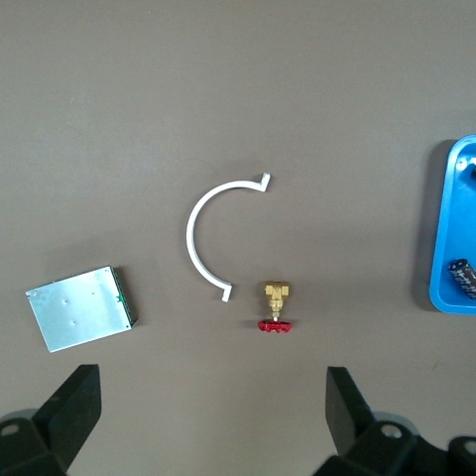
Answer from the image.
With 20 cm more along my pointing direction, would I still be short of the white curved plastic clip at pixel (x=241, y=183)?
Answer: yes
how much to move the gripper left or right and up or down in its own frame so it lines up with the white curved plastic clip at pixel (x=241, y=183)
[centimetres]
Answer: right: 1.6, then up: 11.1
